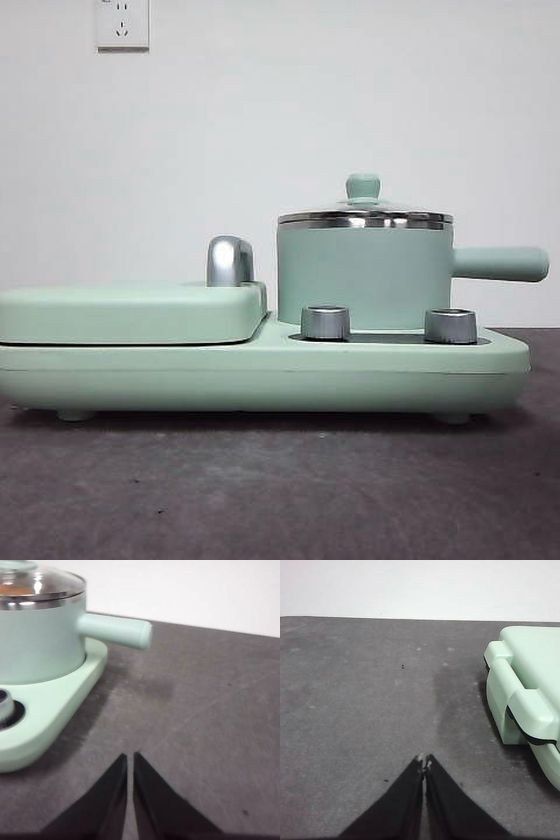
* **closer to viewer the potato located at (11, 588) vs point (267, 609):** the potato located at (11, 588)
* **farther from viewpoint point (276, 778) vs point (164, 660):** point (164, 660)
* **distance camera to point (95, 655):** 14 inches
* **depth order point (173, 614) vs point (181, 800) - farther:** point (173, 614)
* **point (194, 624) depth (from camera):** 28 inches
